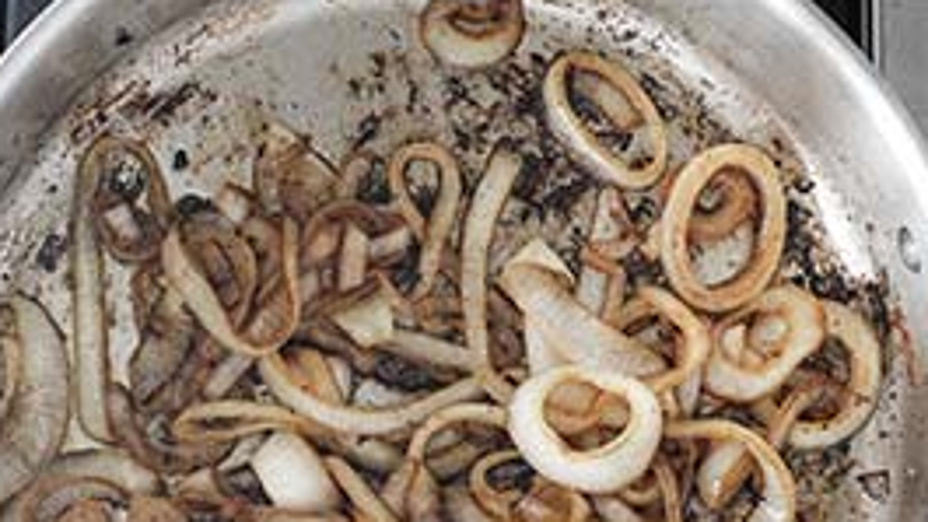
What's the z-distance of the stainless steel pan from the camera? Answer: 102.3 cm from the camera.
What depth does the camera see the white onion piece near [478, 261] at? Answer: Depth: 100.6 cm.
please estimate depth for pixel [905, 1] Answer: Roughly 103.2 cm from the viewpoint.
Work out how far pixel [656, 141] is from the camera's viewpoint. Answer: Pixel [656, 141] sits about 101.9 cm away.
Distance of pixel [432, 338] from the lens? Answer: 100.6 cm from the camera.
